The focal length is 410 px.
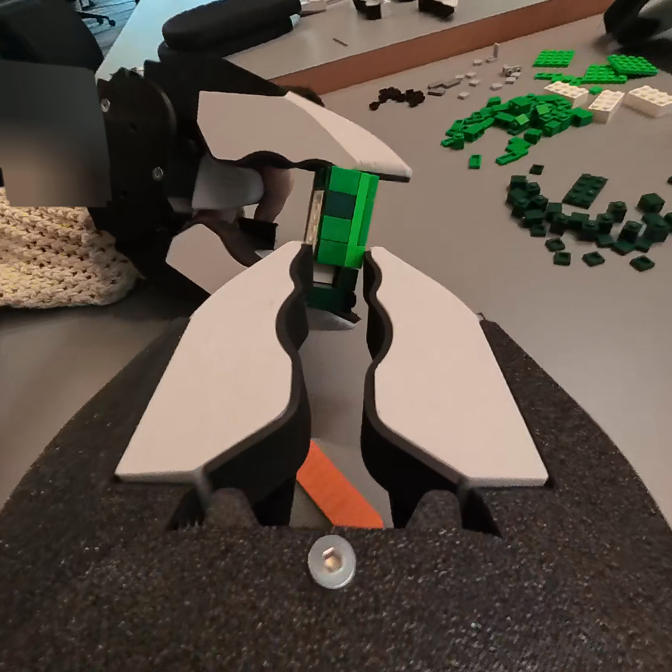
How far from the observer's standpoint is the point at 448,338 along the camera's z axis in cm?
9.0

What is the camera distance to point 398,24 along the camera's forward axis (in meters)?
0.435

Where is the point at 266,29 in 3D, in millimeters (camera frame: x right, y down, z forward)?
(-91, -407, 481)

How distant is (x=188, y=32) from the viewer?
17.93 inches

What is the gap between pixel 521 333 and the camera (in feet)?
0.684

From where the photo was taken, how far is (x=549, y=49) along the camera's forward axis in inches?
15.33

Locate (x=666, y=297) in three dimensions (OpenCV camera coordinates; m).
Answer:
(0.167, -0.022, 0.204)

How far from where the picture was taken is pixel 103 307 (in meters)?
0.280

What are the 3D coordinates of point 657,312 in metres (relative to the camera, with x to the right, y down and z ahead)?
(0.159, -0.014, 0.200)

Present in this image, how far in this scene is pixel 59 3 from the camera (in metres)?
0.970

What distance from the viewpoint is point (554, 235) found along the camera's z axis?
0.241m

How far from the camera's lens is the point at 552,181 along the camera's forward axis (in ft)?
0.887

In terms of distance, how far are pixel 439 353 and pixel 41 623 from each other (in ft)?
0.233

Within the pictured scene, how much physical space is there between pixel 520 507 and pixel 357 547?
1.00 inches
